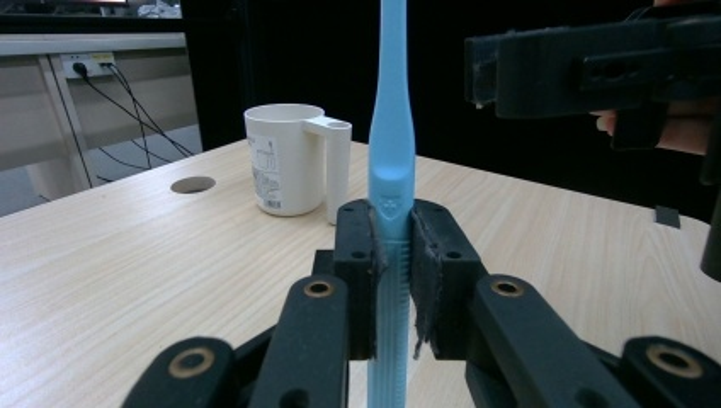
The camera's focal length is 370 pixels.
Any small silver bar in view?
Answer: nope
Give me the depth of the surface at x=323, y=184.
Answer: 385 mm
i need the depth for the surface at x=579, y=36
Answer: 99 mm
